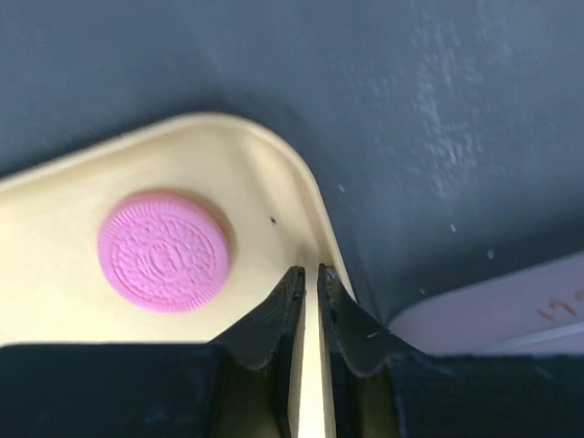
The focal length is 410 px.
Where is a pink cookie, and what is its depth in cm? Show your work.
Location: (162, 246)
Opposite edges: (98, 252), (227, 252)
Size in the image = 227 - 98 = 129 px
Real size: about 4.2 cm
Distance = focal length * real size / size in the image = 410 * 4.2 / 129 = 13.3 cm
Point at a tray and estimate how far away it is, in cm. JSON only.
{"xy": [39, 288], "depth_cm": 14.1}
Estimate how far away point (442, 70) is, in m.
0.13
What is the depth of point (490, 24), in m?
0.12
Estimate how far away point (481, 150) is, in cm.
13.7
